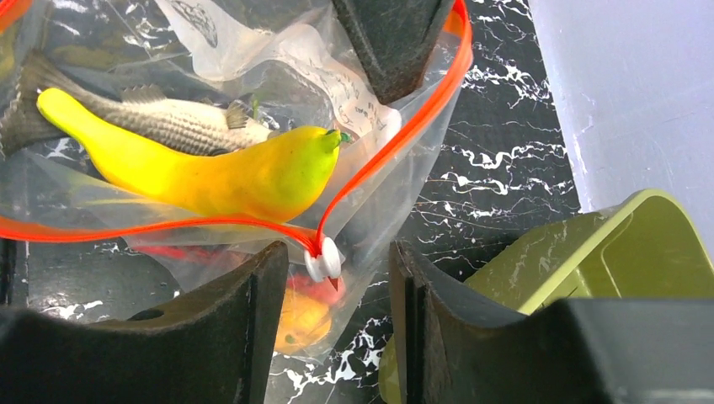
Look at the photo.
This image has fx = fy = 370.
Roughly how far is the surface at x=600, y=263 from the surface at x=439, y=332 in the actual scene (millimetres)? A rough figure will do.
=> 527 millimetres
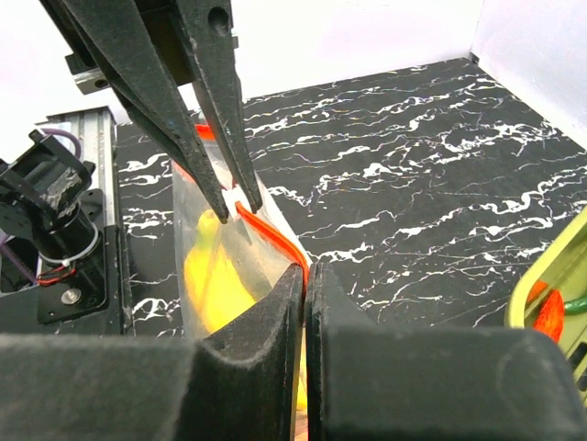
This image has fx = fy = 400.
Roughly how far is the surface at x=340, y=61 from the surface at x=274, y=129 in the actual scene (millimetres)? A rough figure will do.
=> 224 millimetres
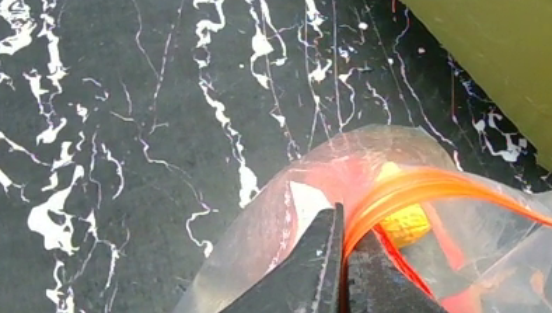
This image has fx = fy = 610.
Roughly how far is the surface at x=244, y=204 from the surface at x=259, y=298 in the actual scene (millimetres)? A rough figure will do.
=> 314 millimetres
